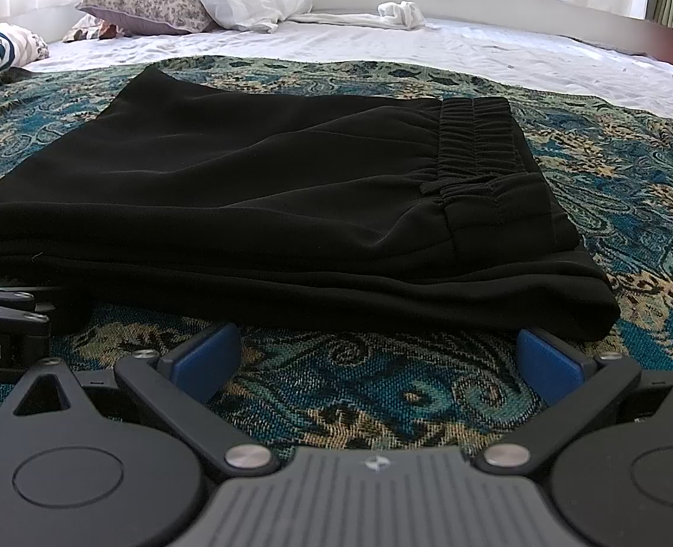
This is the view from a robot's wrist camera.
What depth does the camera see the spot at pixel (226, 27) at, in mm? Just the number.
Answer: 1007
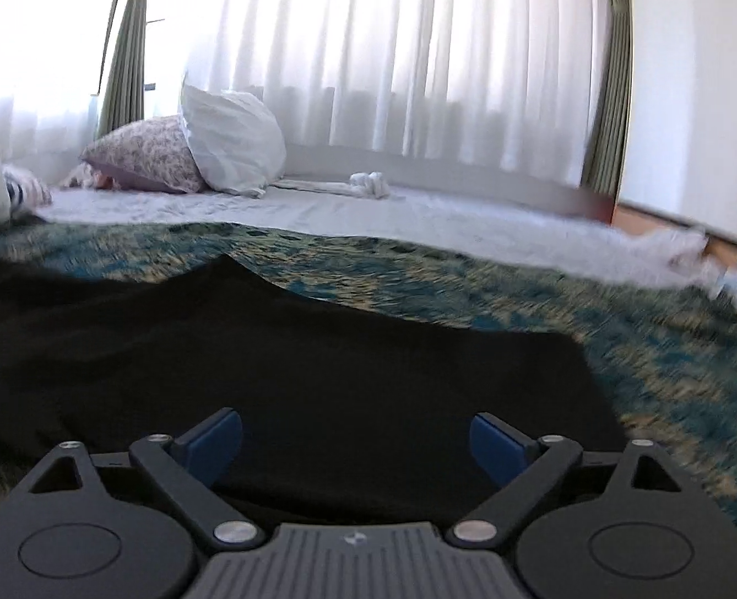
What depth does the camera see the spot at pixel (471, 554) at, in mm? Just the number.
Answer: 50
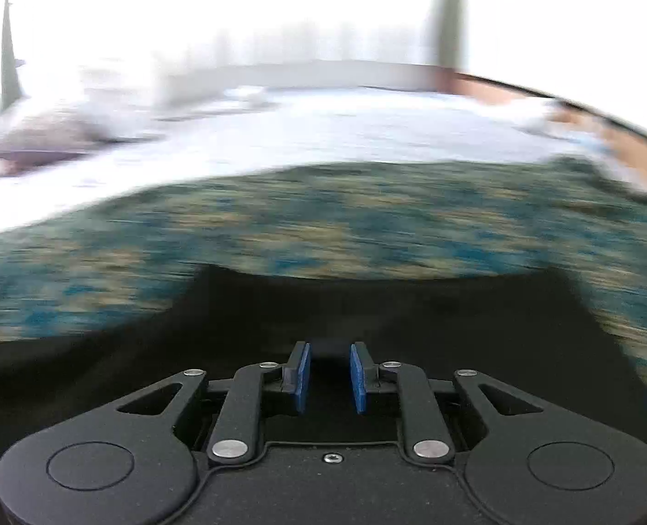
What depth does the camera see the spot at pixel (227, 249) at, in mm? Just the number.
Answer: 345
